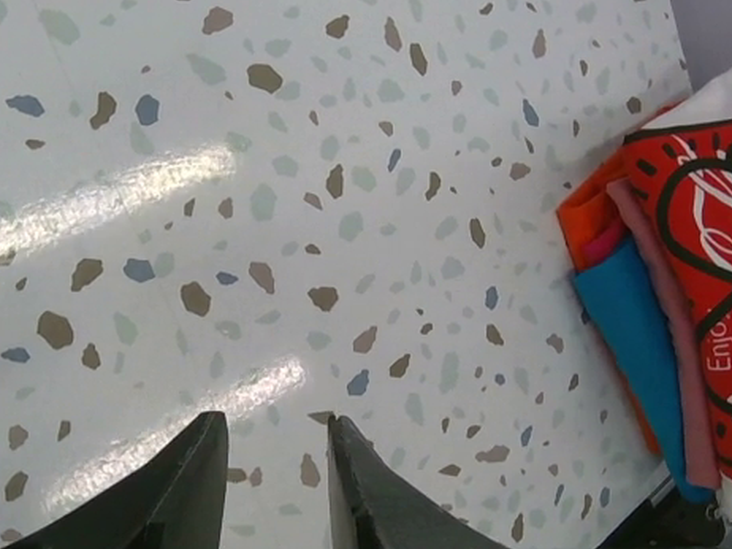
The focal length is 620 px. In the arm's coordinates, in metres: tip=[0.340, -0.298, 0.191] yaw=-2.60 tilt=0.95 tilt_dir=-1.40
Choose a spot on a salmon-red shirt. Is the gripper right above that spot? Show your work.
Salmon-red shirt: at (685, 343)
Spot straight below the gripper: (125, 378)
Offset right in the picture ≈ 0.357 m
Offset up in the picture ≈ 0.017 m
Picture right, in the arm's axes = (cos(yaw), sin(yaw)) = (cos(-2.60), sin(-2.60)) = (-0.857, -0.516)
Picture up, in the arm's axes = (-sin(yaw), cos(yaw)) = (0.516, -0.857)
Move = offset right * picture right + offset up * picture up = 0.357 * (-0.857, -0.516) + 0.017 * (0.516, -0.857) = (-0.297, -0.199) m
Goal = tip + move = (0.340, -0.298) + (-0.297, -0.199) = (0.043, -0.497) m
Distance to move = sqrt((-0.297)^2 + (-0.199)^2) = 0.358 m
Lined up (within 0.02 m)? 0.358 >= 0.02, so no
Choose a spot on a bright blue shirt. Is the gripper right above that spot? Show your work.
Bright blue shirt: at (632, 341)
Spot straight below the gripper: (125, 378)
Offset right in the picture ≈ 0.340 m
Offset up in the picture ≈ 0.017 m
Picture right, in the arm's axes = (cos(yaw), sin(yaw)) = (cos(-2.60), sin(-2.60)) = (-0.857, -0.516)
Picture up, in the arm's axes = (-sin(yaw), cos(yaw)) = (0.516, -0.857)
Move = offset right * picture right + offset up * picture up = 0.340 * (-0.857, -0.516) + 0.017 * (0.516, -0.857) = (-0.283, -0.190) m
Goal = tip + move = (0.340, -0.298) + (-0.283, -0.190) = (0.057, -0.488) m
Distance to move = sqrt((-0.283)^2 + (-0.190)^2) = 0.341 m
Lined up (within 0.02 m)? 0.341 >= 0.02, so no
